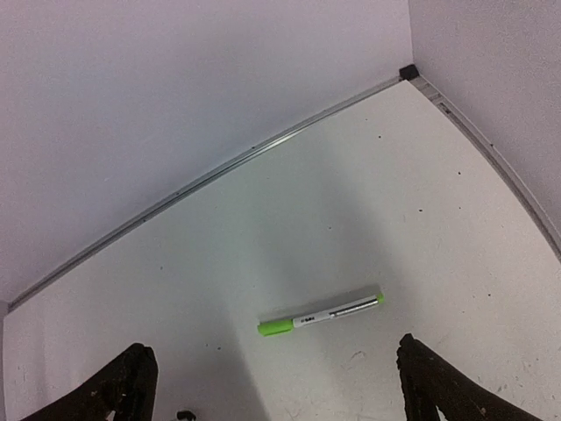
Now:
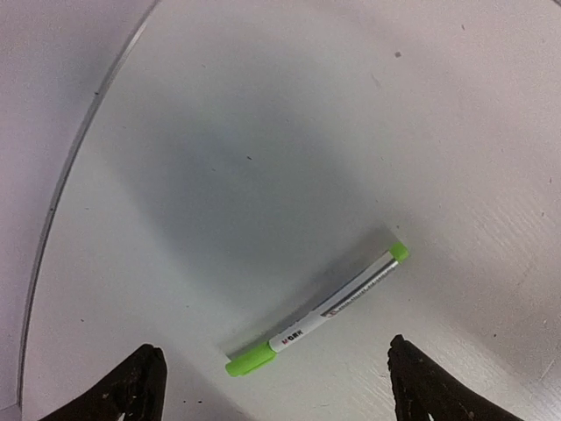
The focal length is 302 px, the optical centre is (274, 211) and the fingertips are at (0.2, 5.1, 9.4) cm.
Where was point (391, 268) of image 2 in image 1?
[373, 303]
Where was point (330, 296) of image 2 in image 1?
[337, 305]
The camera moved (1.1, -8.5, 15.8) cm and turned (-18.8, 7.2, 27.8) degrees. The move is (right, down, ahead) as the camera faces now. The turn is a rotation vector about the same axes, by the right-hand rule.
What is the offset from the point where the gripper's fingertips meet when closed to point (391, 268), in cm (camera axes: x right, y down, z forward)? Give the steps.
Same point in image 1: (373, 303)
Lens distortion: small
Corrected for the turn = (373, 303) rotated by (18.8, -7.2, -27.8) degrees = (338, 159)
Disparity in y = 159 - 268 = -109 px
Pixels from centre = 159 - 211 = -52 px
Depth = (focal length · move down - pixels from centre · move ahead) / disparity = (302 · (-8.5) - (-52) · 15.8) / (-109) = (-2567 - (-821.6)) / (-109) = -1745.4 / (-109) = 16.0 cm
Right of the camera ≈ 6.6 cm
Down from the camera ≈ 3.3 cm
From the fingertips = (right, down, depth) - fingertips = (6.6, 3.3, 16.0) - (0.2, 5.1, 9.4) = (6.4, -1.8, 6.6) cm
Is that point where the fingertips would close? no
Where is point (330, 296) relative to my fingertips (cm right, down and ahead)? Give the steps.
Same point in image 1: (337, 305)
Lens distortion: small
Corrected for the turn = (337, 305) rotated by (18.8, -7.2, -27.8) degrees = (309, 177)
Disparity in y = 177 - 296 = -119 px
Pixels from centre = 177 - 211 = -34 px
Depth = (focal length · move down - pixels from centre · move ahead) / disparity = (302 · (-8.5) - (-34) · 15.8) / (-119) = (-2567 - (-537.2)) / (-119) = -2029.8 / (-119) = 17.1 cm
Right of the camera ≈ 3.3 cm
Down from the camera ≈ 5.0 cm
From the fingertips = (right, down, depth) - fingertips = (3.3, 5.0, 17.1) - (0.2, 5.1, 9.4) = (3.1, -0.1, 7.7) cm
Is that point where the fingertips would close? no
